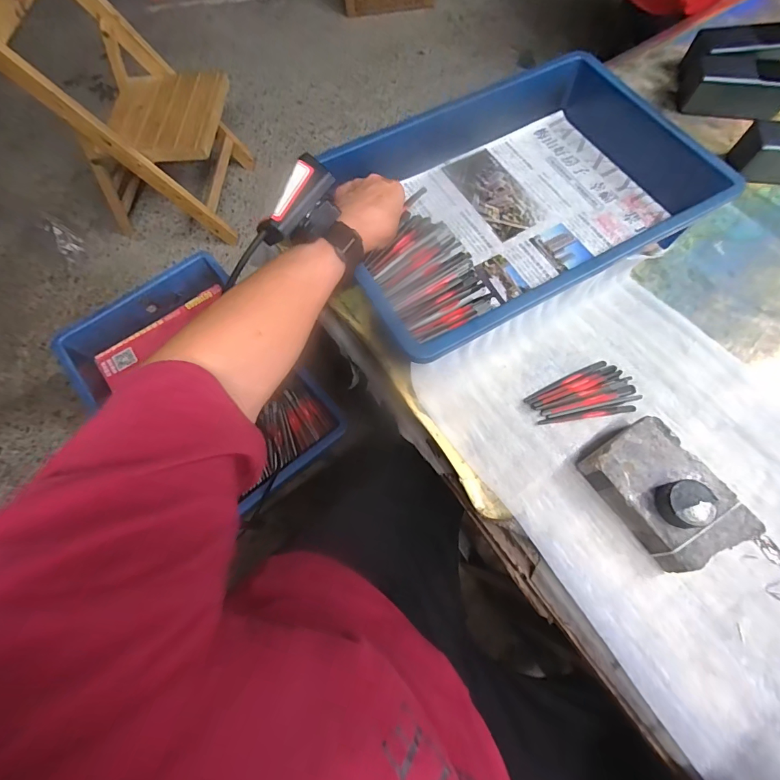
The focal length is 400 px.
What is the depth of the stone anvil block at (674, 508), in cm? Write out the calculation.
Edges: (604, 436), (718, 554)
True size ~ 14.8 cm
Apparent size = sqrt((718 - 604)**2 + (554 - 436)**2) = 164 px
Distance from the camera = focal length * true size / apparent size = 400 * 14.8 / 164 = 36.1 cm
